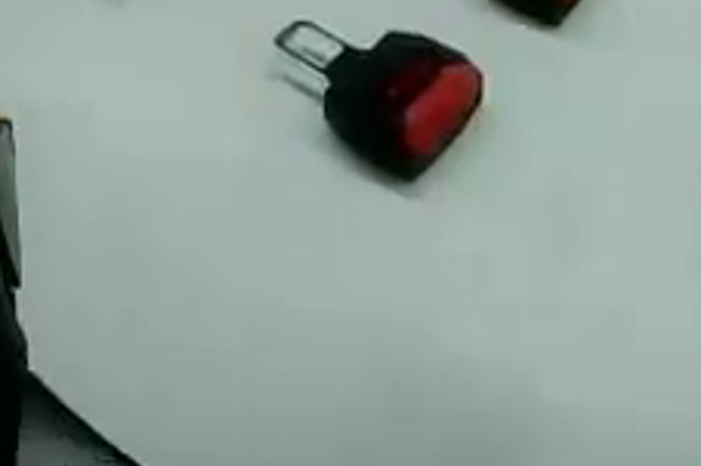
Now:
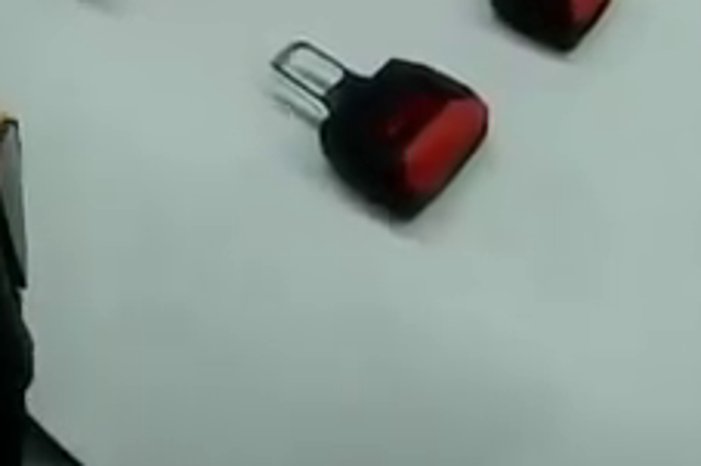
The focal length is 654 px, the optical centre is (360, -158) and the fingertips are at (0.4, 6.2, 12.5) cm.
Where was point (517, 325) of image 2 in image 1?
[519, 279]
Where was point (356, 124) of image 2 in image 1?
[357, 94]
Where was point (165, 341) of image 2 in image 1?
[174, 305]
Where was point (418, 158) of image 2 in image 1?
[417, 122]
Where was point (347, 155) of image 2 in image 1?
[349, 122]
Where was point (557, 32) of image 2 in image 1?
[546, 7]
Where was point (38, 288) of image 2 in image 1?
[32, 284]
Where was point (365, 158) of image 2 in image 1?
[367, 123]
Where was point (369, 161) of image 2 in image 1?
[370, 126]
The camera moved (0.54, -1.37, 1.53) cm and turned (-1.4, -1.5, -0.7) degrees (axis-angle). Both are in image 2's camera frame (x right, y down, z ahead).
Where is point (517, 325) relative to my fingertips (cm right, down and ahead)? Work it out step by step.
Match in image 1: (519, 279)
Lens distortion: too large to triangulate
Estimated depth ≈ 16.4 cm
Right of the camera ≈ 5.1 cm
Down from the camera ≈ 15.6 cm
From the fingertips = (right, down, depth) - fingertips = (5.1, 15.6, 16.4) - (0.4, 6.2, 12.5) = (4.7, 9.4, 3.9) cm
Between the fingers? no
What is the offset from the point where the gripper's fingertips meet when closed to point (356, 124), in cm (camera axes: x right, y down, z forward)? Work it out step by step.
Match in image 1: (357, 94)
Lens distortion: too large to triangulate
Estimated depth ≈ 21.5 cm
Right of the camera ≈ -0.1 cm
Down from the camera ≈ 10.0 cm
From the fingertips = (right, down, depth) - fingertips = (-0.1, 10.0, 21.5) - (0.4, 6.2, 12.5) = (-0.5, 3.8, 9.0) cm
Between the fingers? no
